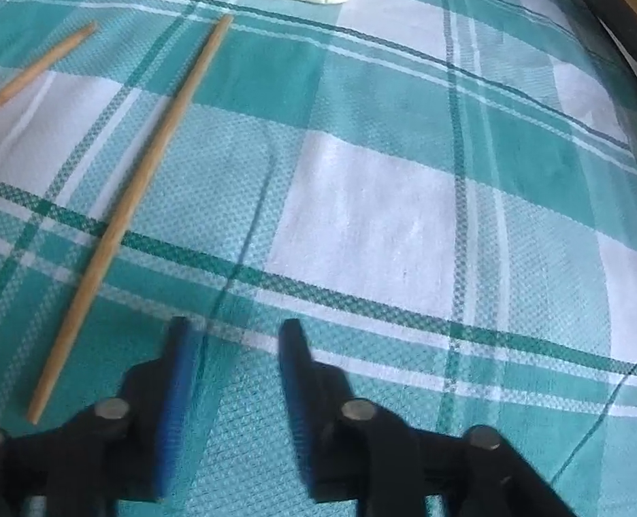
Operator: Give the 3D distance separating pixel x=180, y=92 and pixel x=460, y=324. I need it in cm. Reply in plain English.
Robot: The Euclidean distance from pixel x=180, y=92 to pixel x=460, y=324 measures 16.4 centimeters.
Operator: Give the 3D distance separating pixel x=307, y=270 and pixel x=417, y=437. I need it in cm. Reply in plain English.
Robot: The Euclidean distance from pixel x=307, y=270 to pixel x=417, y=437 measures 8.8 centimeters.
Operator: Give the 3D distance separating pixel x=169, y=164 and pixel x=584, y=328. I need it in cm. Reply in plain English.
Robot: The Euclidean distance from pixel x=169, y=164 to pixel x=584, y=328 measures 20.7 centimeters.
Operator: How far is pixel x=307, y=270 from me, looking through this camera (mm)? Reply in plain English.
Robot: The range from the camera to pixel x=307, y=270 is 155 millimeters.
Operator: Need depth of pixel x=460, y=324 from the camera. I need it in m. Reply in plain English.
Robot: The camera sees pixel x=460, y=324 at a depth of 0.159 meters.
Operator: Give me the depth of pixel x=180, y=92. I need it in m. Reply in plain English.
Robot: Measured from the camera, pixel x=180, y=92 is 0.183 meters away.
